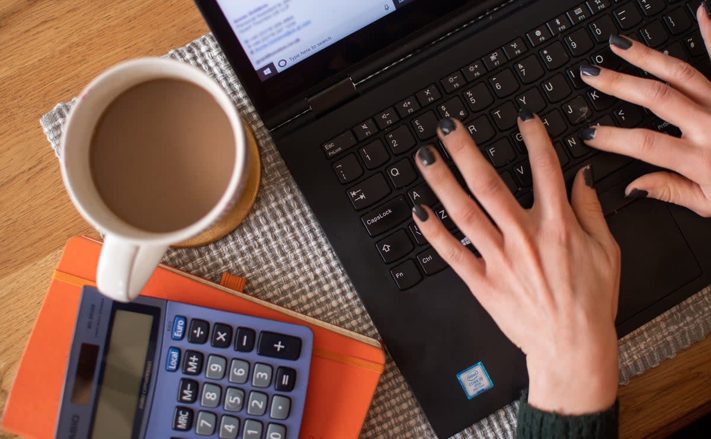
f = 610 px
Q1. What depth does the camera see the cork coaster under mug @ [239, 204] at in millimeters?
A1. 395

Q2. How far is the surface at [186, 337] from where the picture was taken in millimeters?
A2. 374

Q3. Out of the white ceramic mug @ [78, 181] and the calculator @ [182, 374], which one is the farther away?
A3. calculator

